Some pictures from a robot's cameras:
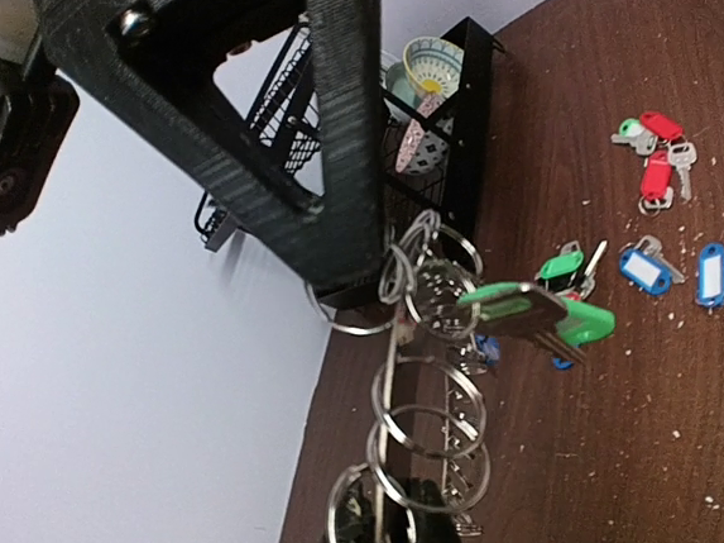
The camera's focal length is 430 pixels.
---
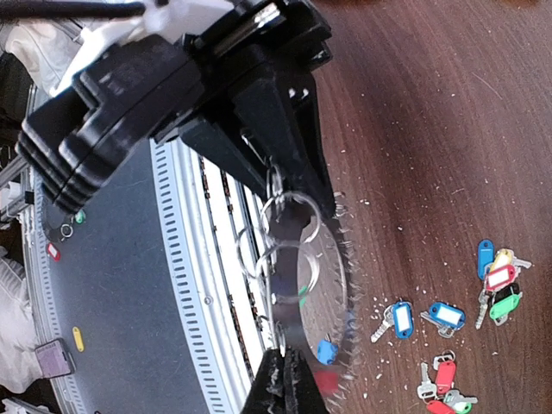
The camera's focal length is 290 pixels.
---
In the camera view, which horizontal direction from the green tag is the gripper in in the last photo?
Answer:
left
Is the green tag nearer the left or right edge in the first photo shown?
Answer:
right
